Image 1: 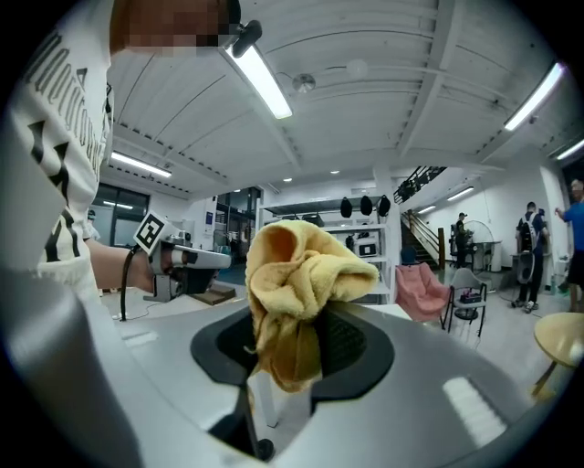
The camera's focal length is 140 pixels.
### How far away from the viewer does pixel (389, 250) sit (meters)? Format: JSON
{"answer_m": 1.86}

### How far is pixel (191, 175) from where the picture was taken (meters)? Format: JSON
{"answer_m": 2.96}

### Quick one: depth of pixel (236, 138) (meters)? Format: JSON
{"answer_m": 1.94}

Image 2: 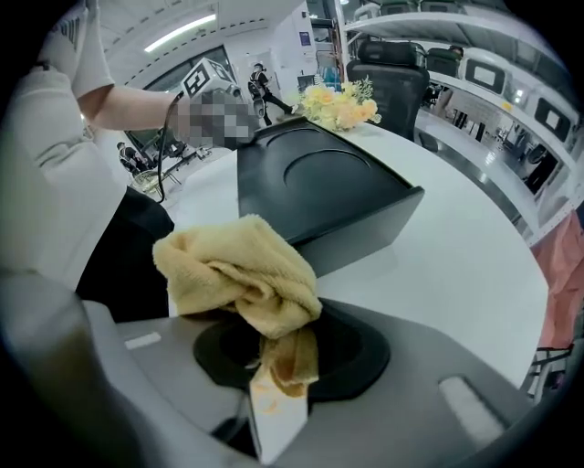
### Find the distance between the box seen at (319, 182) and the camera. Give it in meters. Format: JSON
{"answer_m": 0.12}

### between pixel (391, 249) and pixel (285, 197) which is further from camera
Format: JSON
{"answer": "pixel (391, 249)"}

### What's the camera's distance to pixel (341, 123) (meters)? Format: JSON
{"answer_m": 0.29}

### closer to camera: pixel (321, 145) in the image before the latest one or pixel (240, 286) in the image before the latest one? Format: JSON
{"answer": "pixel (321, 145) in the image before the latest one"}

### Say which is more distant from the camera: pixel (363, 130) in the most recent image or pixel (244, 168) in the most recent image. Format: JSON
{"answer": "pixel (363, 130) in the most recent image"}

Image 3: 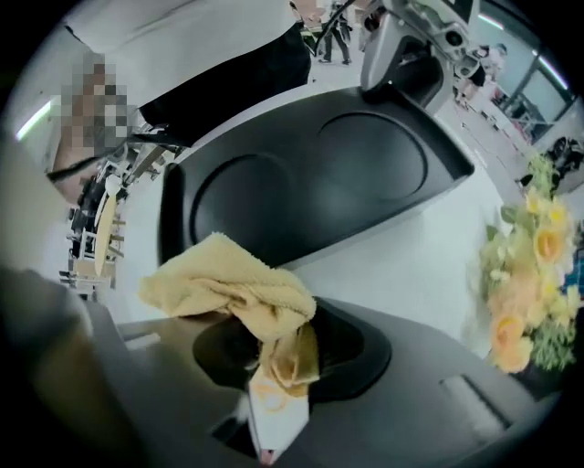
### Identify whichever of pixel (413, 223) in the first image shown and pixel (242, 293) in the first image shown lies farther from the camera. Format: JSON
{"answer": "pixel (413, 223) in the first image shown"}

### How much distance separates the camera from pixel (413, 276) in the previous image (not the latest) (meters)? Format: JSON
{"answer_m": 0.12}

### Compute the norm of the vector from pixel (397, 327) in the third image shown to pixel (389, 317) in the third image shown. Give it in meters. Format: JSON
{"answer_m": 0.01}

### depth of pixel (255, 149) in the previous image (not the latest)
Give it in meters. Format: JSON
{"answer_m": 0.19}

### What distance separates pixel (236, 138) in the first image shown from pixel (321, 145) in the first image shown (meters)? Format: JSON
{"answer_m": 1.47}

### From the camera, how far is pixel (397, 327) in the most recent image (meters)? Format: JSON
{"answer_m": 0.05}

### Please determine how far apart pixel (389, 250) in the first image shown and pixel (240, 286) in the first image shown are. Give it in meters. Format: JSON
{"answer_m": 3.26}

